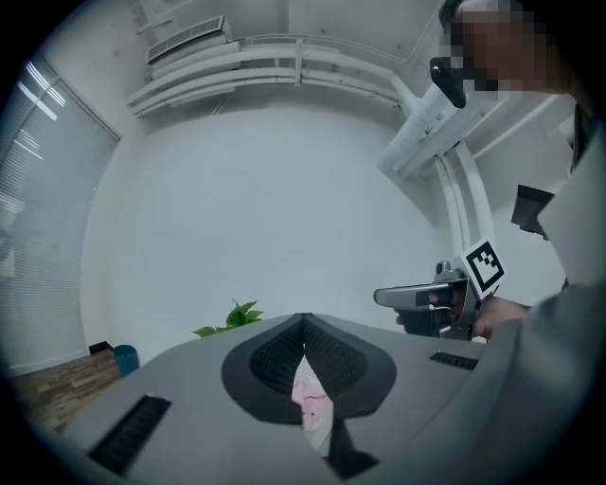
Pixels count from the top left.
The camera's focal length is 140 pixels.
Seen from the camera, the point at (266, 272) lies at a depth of 32.6 in.
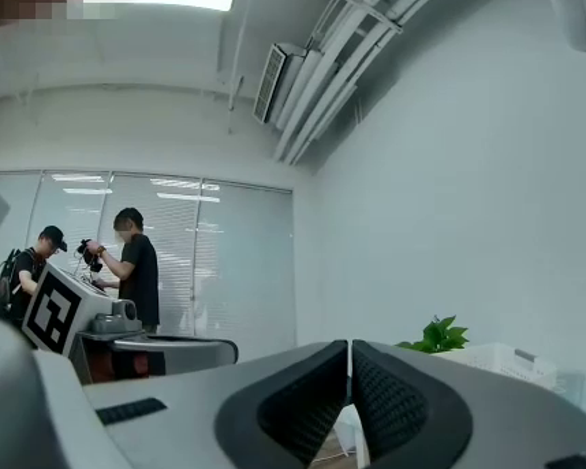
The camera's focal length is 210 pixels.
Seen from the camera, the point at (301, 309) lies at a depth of 92.4 in.
